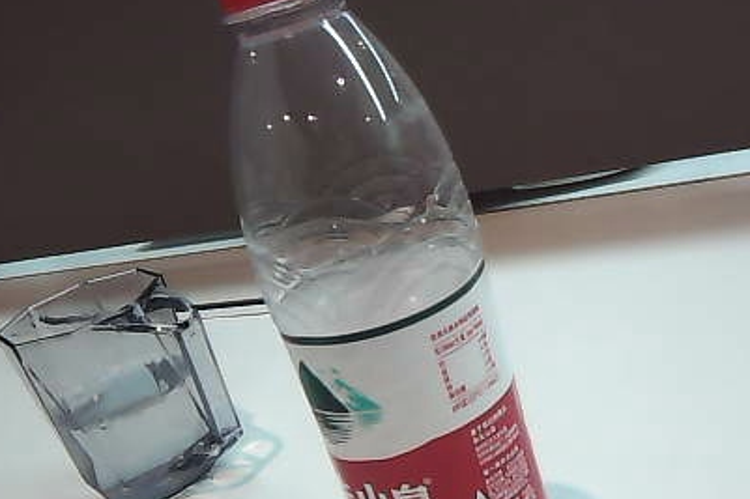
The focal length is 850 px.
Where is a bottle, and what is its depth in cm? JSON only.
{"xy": [389, 316], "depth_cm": 22.5}
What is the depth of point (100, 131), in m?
0.790
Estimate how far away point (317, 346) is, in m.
0.233
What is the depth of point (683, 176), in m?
0.636
